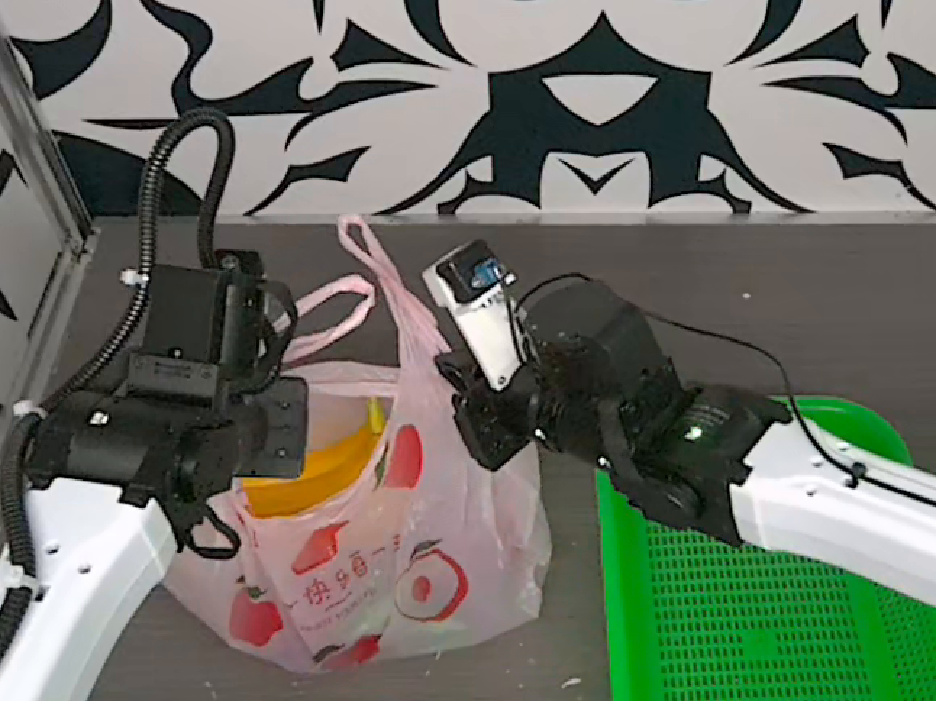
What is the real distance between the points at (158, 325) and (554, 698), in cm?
47.9
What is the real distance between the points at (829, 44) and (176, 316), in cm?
77.7
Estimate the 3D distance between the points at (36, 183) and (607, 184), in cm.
63.1
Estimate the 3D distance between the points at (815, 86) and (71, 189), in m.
0.836
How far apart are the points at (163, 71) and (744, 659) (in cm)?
81.3
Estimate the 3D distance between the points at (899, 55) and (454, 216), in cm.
51.9
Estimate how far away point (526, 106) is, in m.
1.175
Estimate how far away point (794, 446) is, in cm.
59.4
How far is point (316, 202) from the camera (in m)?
1.278
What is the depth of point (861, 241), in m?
1.251
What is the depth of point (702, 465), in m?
0.599
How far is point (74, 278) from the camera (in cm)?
124.7
